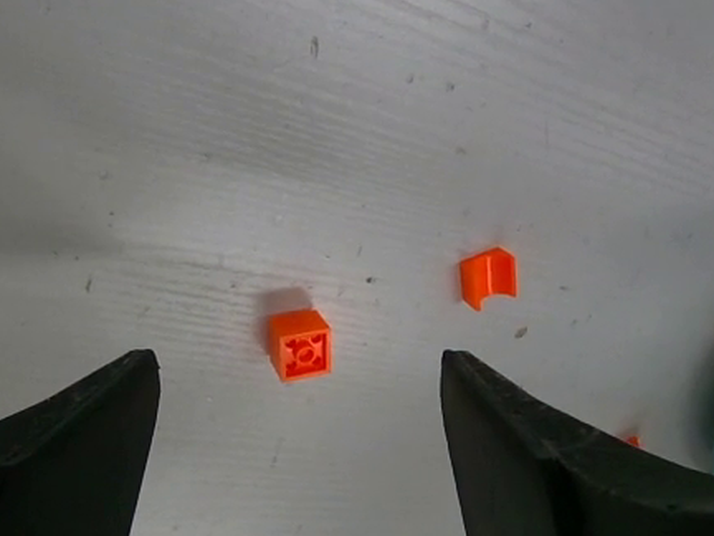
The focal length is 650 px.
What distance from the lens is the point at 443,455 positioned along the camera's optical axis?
0.254 metres

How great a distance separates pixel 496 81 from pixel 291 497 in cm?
15.7

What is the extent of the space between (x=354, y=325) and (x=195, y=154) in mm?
77

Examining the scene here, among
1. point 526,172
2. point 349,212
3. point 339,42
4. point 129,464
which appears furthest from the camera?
point 526,172

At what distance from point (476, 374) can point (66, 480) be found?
2.91 inches

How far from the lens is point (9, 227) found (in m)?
0.157

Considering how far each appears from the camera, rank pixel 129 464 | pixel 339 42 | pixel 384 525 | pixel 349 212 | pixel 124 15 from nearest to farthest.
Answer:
pixel 129 464 → pixel 124 15 → pixel 339 42 → pixel 349 212 → pixel 384 525

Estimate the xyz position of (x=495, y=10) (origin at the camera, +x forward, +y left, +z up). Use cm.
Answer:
(18.8, -3.9, 7.3)

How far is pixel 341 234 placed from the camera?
0.196 m

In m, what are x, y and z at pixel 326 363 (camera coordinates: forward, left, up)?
(0.196, 0.010, -0.029)

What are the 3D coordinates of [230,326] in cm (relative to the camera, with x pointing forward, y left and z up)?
(19.3, 3.8, -1.8)

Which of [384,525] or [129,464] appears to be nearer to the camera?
[129,464]

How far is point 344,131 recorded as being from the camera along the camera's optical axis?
0.184 metres

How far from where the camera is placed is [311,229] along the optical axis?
19.2cm

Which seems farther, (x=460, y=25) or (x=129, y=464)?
(x=460, y=25)

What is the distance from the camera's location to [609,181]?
0.230 meters

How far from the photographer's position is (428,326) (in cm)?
22.4

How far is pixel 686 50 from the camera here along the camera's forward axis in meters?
0.221

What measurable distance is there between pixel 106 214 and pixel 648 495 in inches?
5.61

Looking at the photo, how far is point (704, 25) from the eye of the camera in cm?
22.0

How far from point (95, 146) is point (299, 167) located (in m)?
0.055

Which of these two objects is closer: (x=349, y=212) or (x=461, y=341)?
(x=349, y=212)

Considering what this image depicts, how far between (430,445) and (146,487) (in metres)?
0.107
